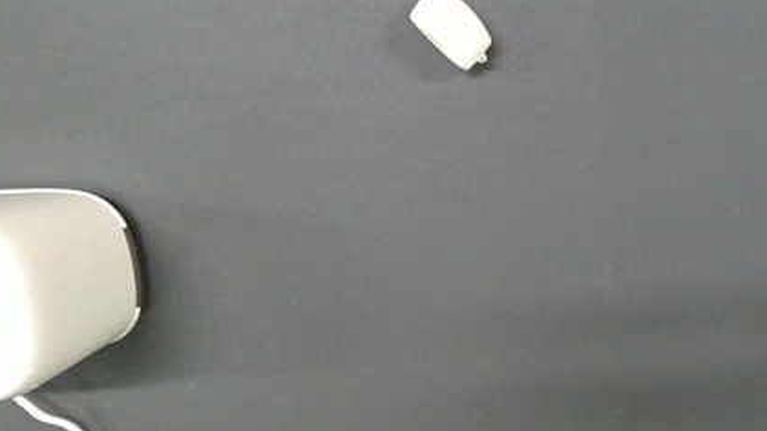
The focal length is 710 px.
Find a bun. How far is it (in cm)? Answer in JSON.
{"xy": [453, 28], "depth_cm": 53.5}
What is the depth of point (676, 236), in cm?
60.7
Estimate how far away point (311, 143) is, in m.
0.593
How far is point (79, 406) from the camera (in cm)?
65.0
